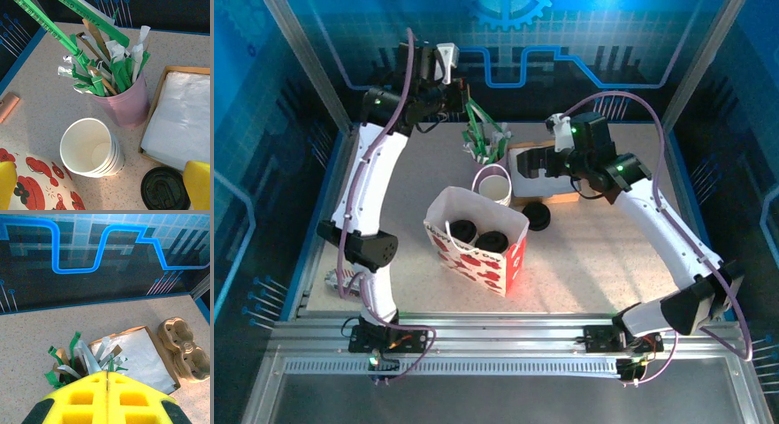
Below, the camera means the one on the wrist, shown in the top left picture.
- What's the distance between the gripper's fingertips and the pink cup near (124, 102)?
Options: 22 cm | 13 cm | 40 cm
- 22 cm
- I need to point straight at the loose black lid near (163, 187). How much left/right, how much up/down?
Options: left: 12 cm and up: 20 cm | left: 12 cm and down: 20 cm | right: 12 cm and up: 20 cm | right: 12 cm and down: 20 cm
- right: 12 cm and down: 20 cm
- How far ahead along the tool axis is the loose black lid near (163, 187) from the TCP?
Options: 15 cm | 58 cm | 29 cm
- 15 cm
